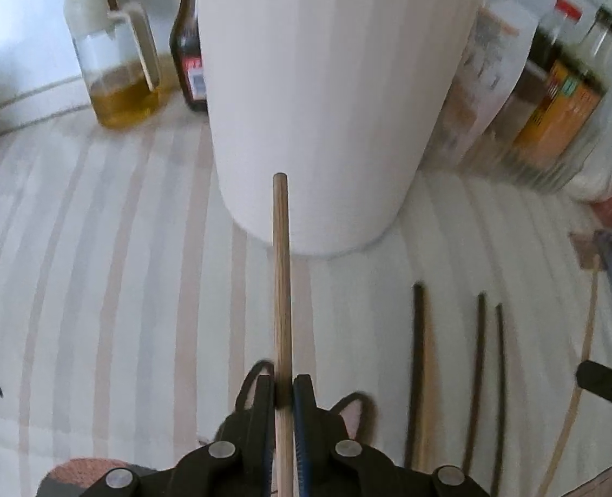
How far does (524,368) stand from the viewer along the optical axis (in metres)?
0.21

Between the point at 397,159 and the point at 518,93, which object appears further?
the point at 518,93

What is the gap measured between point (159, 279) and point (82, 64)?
0.23m

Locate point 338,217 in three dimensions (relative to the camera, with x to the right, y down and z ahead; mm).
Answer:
(20, -19, 199)

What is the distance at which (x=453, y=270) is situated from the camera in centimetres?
24.7

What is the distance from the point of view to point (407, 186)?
219 mm

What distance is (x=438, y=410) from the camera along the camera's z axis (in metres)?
0.19

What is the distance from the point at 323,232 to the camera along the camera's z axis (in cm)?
21.0

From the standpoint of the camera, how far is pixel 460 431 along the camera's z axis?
7.28 inches

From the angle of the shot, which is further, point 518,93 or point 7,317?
point 518,93

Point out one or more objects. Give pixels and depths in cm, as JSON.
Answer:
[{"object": "dark bottle", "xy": [192, 39], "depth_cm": 23.4}, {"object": "oil jug", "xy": [116, 60], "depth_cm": 23.6}, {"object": "pale wooden chopstick", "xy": [282, 309], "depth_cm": 12.2}, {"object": "dark chopsticks", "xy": [479, 361], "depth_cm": 21.1}, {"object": "white holder", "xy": [322, 109], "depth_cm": 13.3}, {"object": "striped cloth", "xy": [89, 282], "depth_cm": 21.2}]

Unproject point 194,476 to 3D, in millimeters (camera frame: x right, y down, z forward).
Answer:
(-23, 47, 54)

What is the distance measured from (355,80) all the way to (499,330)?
0.21 metres

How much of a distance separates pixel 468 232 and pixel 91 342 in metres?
0.32

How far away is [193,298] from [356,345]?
11.5 cm

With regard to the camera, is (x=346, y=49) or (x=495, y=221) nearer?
(x=346, y=49)

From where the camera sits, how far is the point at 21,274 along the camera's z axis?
0.682ft

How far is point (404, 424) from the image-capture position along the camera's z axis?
0.19m
